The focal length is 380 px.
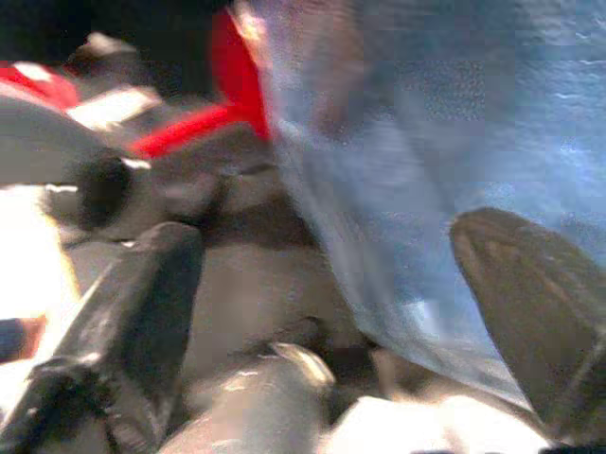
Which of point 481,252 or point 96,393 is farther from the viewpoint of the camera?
point 481,252

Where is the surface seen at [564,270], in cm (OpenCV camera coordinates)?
(4.5, 0.8, 6.6)

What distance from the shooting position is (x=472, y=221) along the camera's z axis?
9.3 centimetres

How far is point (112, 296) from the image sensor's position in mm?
62

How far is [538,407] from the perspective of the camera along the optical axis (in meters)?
0.074

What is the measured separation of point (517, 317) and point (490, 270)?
11 mm

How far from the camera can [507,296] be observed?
0.078m

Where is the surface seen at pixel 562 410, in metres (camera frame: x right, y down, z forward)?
(0.047, 0.034, 0.070)

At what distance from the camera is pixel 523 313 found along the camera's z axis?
2.91 inches

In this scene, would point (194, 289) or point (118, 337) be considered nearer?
point (118, 337)

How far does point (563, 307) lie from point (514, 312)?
0.014m

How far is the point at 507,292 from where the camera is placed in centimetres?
7.8

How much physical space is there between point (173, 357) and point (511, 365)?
6.8 cm

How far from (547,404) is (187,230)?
8.1cm

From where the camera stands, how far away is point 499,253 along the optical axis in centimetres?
8.0

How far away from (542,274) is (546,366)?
17 millimetres

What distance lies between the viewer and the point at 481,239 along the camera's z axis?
87 mm

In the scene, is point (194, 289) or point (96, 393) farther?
point (194, 289)

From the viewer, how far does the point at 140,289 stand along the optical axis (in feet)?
0.211

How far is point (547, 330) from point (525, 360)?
0.039 feet

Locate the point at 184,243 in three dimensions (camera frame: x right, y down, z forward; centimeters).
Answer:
(-2.6, 0.4, 8.3)
